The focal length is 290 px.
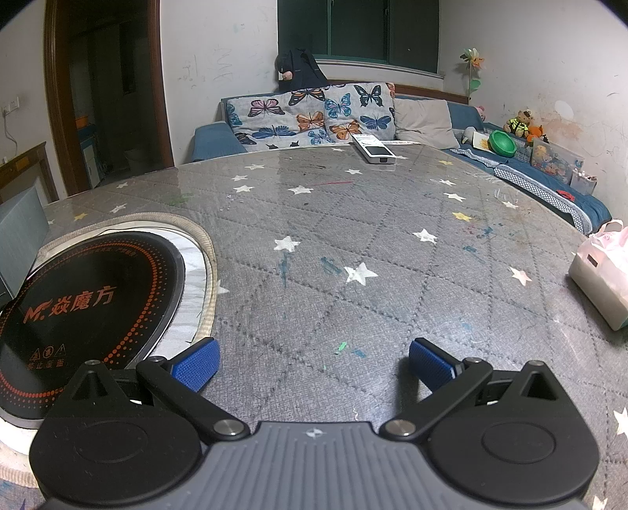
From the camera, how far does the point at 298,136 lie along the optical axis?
1676 millimetres

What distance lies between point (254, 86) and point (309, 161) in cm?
173.1

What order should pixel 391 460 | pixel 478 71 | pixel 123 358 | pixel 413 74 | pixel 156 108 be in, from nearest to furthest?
pixel 391 460
pixel 123 358
pixel 156 108
pixel 478 71
pixel 413 74

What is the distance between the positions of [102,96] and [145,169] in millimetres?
1230

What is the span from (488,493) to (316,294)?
16.2cm

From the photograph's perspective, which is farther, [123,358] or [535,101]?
[535,101]

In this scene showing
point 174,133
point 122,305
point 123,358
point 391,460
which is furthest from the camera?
point 174,133

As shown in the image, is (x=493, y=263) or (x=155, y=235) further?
(x=155, y=235)

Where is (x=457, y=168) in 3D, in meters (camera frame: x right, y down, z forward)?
(0.249, -0.180, 0.439)

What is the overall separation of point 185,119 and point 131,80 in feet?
6.446

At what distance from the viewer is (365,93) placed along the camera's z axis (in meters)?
1.771

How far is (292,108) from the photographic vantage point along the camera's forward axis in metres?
1.623

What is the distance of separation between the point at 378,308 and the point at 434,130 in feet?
7.833

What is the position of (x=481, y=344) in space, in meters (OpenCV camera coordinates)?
(0.101, 0.044, 0.151)

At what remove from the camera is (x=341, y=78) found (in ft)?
7.608

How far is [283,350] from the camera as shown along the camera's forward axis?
0.155 meters

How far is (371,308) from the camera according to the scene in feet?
0.588

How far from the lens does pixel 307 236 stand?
0.250m

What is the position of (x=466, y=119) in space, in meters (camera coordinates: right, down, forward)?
(1.484, -1.481, 2.265)

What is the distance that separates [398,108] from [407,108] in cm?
9.2

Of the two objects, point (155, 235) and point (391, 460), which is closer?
point (391, 460)

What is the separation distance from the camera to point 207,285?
20.4 centimetres

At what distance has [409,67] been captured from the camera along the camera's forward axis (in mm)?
2630
